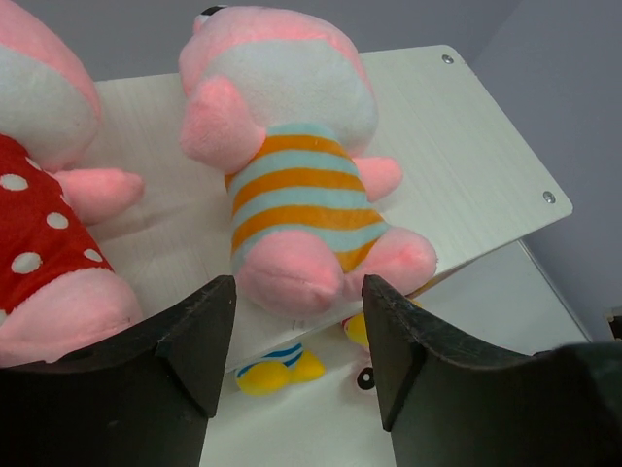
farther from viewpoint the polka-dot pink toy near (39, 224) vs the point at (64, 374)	polka-dot pink toy near (39, 224)
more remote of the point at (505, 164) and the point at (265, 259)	point at (505, 164)
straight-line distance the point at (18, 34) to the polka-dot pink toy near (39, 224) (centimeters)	7.4
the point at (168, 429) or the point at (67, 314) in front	point at (168, 429)
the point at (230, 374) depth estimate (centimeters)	50.4
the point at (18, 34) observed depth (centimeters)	14.4
